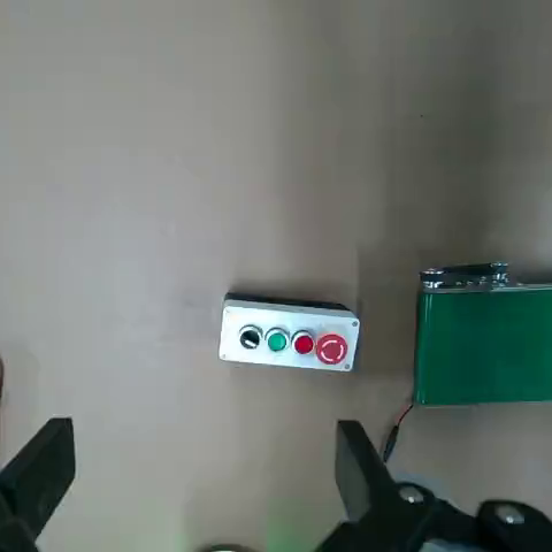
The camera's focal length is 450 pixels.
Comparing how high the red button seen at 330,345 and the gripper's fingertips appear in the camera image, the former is higher.
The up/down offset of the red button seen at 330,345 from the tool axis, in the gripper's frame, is 74 millimetres down.
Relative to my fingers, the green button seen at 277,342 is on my right.
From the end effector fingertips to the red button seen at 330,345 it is 407 millimetres.
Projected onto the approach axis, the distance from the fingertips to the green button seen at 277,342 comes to 386 millimetres.
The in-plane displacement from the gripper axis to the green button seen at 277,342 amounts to 58 millimetres right and 72 millimetres down.
